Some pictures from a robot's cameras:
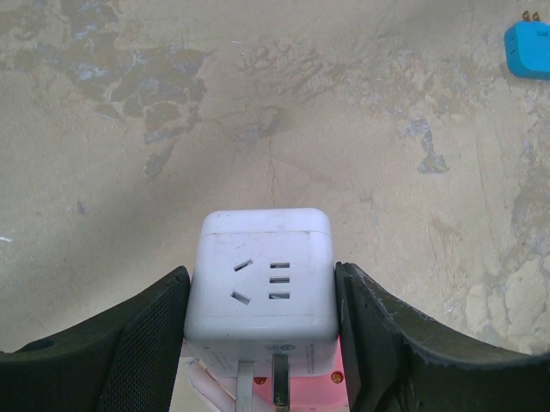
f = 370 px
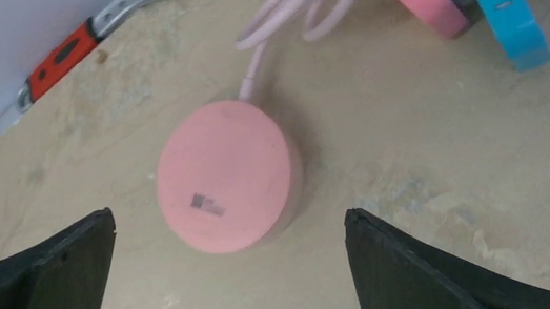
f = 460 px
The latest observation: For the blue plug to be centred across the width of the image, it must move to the left.
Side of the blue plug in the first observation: right.
